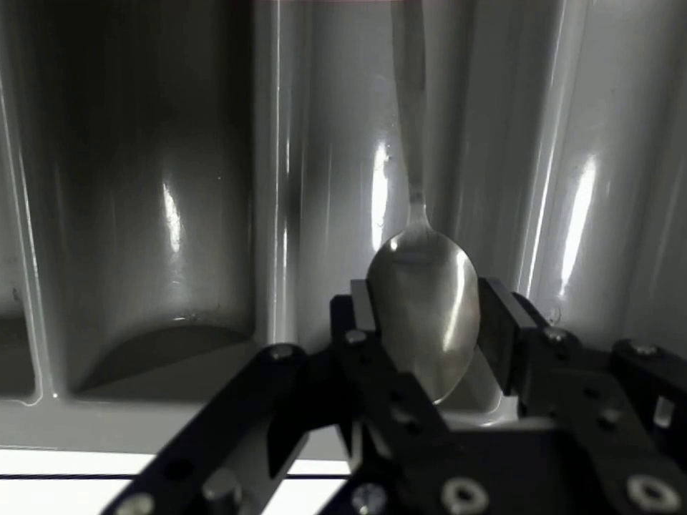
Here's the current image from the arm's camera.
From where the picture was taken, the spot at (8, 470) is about 39.0 cm away.
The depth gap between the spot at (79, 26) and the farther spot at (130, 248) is 4.4 cm.
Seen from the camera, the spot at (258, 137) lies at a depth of 31.4 cm.
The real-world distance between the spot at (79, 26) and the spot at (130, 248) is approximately 12.8 cm.
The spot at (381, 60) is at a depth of 30.3 cm.
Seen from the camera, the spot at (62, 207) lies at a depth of 27.5 cm.
